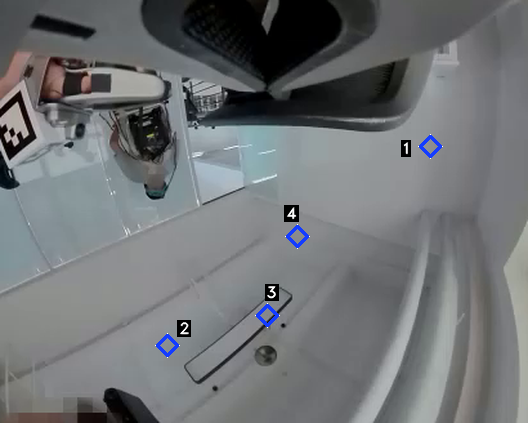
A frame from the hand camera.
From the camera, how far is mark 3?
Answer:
2.28m.
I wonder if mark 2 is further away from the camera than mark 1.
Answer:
Yes.
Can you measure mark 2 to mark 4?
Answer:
2.65m.
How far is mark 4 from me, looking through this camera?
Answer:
3.51m.
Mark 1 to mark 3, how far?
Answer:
2.63m.
